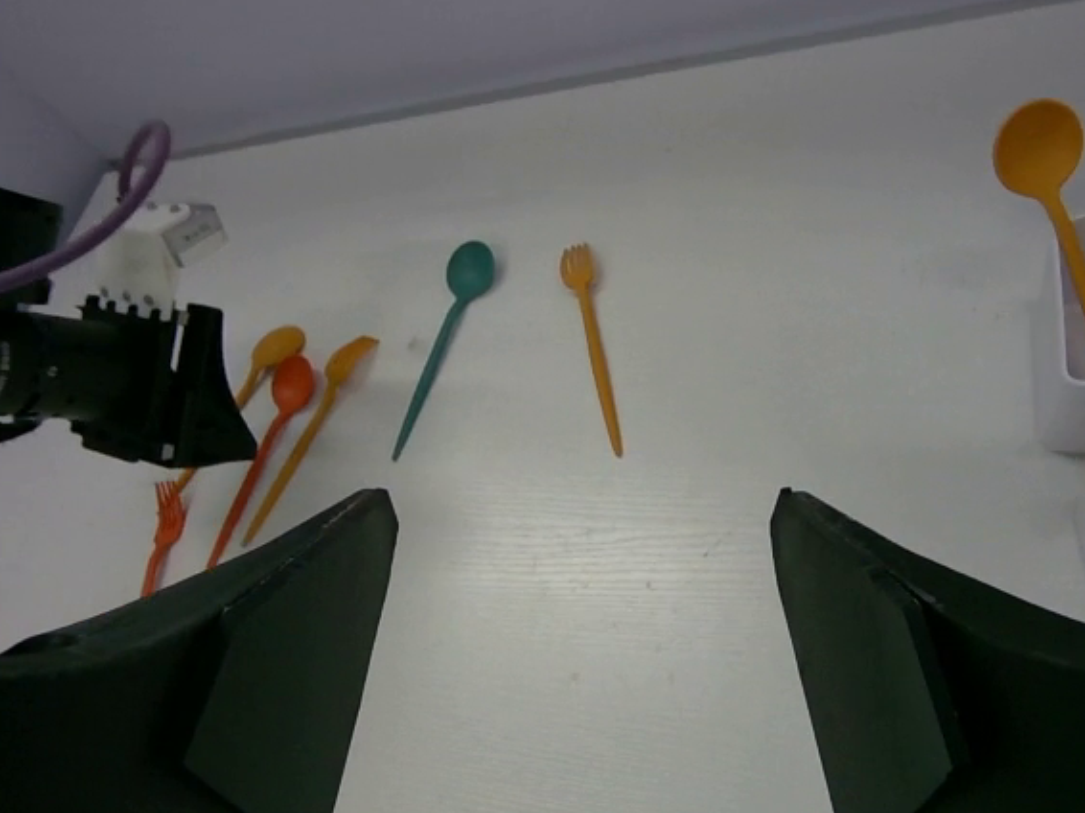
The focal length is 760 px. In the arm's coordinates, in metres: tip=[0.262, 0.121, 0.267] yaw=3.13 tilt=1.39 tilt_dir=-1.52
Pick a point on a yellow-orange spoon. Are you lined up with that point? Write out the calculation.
Yellow-orange spoon: pixel (1038, 146)
Spot straight below the gripper: (757, 703)
Error right in the picture ≈ 0.171 m
Error up in the picture ≈ 0.226 m
Picture right, in the arm's axes = (cos(yaw), sin(yaw)) = (cos(3.13), sin(3.13)) = (-1.000, 0.012)
Picture up, in the arm's axes = (-sin(yaw), cos(yaw)) = (-0.012, -1.000)
Move = error right * picture right + error up * picture up = 0.171 * (-1.000, 0.012) + 0.226 * (-0.012, -1.000) = (-0.174, -0.224) m
New position = tip + move = (0.262, 0.121) + (-0.174, -0.224) = (0.088, -0.103) m
Length of the move = sqrt((-0.174)^2 + (-0.224)^2) = 0.284 m
Lined up (within 0.02 m)? 0.284 >= 0.02, so no
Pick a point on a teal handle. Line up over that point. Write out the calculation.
Teal handle: pixel (459, 307)
Spot straight below the gripper: (757, 703)
Error right in the picture ≈ -0.184 m
Error up in the picture ≈ 0.283 m
Picture right, in the arm's axes = (cos(yaw), sin(yaw)) = (cos(3.13), sin(3.13)) = (-1.000, 0.012)
Picture up, in the arm's axes = (-sin(yaw), cos(yaw)) = (-0.012, -1.000)
Move = error right * picture right + error up * picture up = -0.184 * (-1.000, 0.012) + 0.283 * (-0.012, -1.000) = (0.181, -0.285) m
New position = tip + move = (0.262, 0.121) + (0.181, -0.285) = (0.443, -0.164) m
Length of the move = sqrt(0.181^2 + (-0.285)^2) = 0.338 m
Lined up before moving (within 0.02 m)? 0.338 >= 0.02, so no
